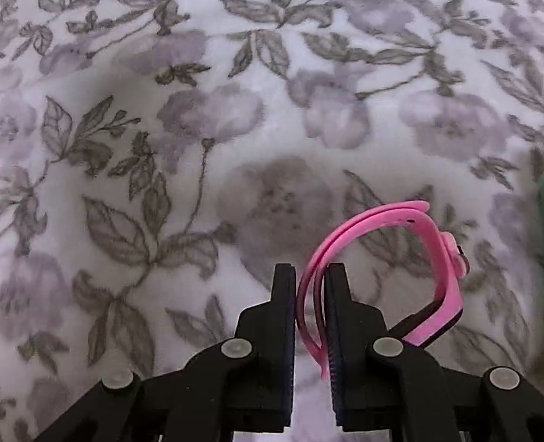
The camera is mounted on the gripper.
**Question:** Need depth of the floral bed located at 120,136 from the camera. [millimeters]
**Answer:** about 222 millimeters

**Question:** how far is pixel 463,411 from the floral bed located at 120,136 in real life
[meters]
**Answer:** about 0.226 meters

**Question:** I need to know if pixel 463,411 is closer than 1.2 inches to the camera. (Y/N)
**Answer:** N

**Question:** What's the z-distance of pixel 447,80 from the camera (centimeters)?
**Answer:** about 23.0 centimeters

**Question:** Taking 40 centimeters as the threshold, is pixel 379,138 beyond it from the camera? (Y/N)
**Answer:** N

